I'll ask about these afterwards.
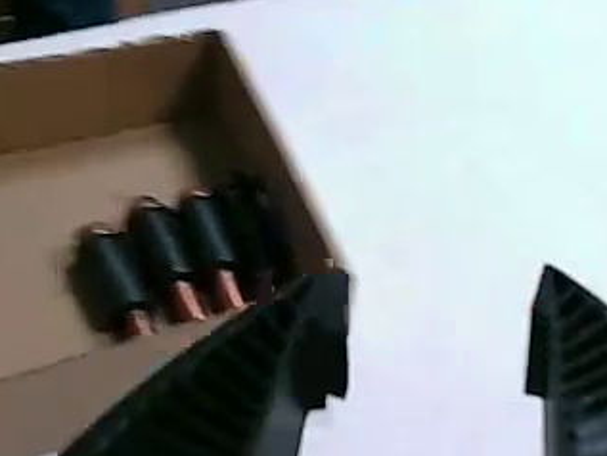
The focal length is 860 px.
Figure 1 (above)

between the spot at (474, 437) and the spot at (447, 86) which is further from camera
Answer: the spot at (447, 86)
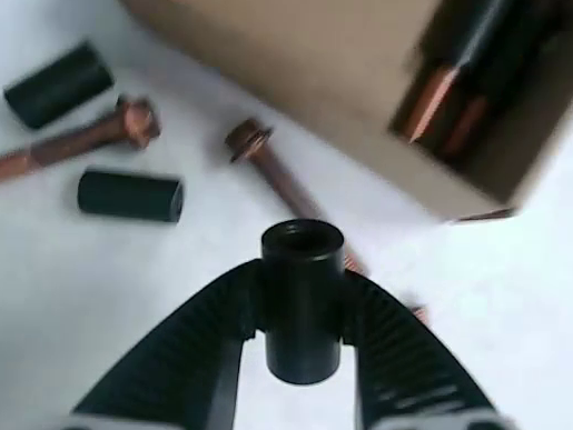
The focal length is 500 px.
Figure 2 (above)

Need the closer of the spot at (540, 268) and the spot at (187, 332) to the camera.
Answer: the spot at (187, 332)
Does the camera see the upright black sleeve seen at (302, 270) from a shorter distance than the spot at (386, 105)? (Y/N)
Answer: Y
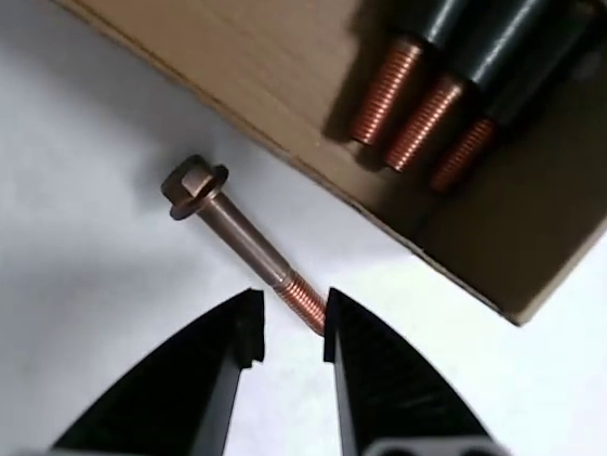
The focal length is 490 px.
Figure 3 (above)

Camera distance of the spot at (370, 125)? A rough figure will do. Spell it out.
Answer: fifteen centimetres
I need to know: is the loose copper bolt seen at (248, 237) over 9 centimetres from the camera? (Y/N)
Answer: Y
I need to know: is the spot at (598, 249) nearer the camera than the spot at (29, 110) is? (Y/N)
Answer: N
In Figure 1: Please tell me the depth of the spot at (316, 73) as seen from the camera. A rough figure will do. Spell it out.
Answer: forty-eight centimetres
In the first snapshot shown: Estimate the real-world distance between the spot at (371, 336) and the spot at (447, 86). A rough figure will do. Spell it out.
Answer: seventeen centimetres
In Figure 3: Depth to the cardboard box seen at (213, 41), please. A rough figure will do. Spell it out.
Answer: fourteen centimetres
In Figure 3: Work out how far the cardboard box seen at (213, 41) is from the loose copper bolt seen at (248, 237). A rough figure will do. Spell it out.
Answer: six centimetres
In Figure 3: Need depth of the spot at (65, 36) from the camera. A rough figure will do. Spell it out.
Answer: fourteen centimetres
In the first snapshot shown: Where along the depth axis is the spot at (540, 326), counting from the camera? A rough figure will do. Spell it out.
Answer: twelve centimetres
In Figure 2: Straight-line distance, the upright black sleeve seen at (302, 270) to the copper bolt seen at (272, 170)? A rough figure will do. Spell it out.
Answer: seven centimetres
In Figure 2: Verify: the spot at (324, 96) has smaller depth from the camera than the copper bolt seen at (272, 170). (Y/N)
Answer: Y
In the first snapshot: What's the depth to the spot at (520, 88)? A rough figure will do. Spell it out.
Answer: forty-eight centimetres
